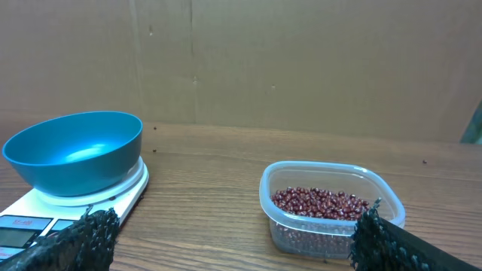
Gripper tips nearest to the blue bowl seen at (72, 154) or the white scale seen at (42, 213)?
the white scale
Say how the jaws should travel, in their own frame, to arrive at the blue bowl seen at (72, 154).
27.3 cm left / 12.3 cm down / 27.2 cm forward
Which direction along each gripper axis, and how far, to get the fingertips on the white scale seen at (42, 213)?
25.3 cm left / 15.0 cm down / 16.7 cm forward
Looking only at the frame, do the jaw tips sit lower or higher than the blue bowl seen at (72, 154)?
lower
